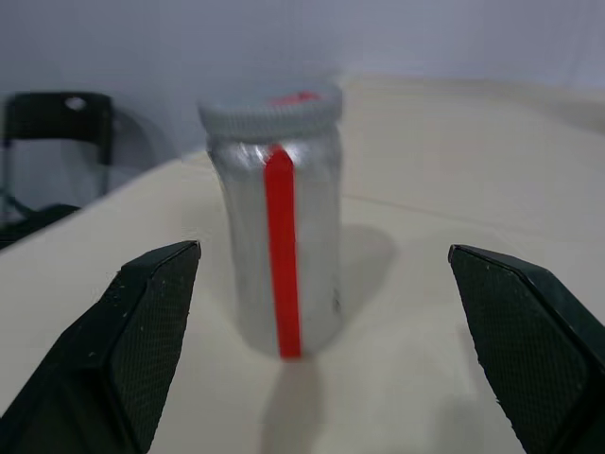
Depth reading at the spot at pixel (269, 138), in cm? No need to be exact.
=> 13 centimeters
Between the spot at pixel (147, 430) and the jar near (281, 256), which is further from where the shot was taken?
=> The jar near (281, 256)
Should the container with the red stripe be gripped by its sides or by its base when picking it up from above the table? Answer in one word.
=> Sides
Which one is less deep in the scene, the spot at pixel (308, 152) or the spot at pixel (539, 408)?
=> The spot at pixel (539, 408)
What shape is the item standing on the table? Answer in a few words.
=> An upright cylinder
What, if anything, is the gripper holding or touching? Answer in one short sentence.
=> The gripper isn't holding or touching anything.
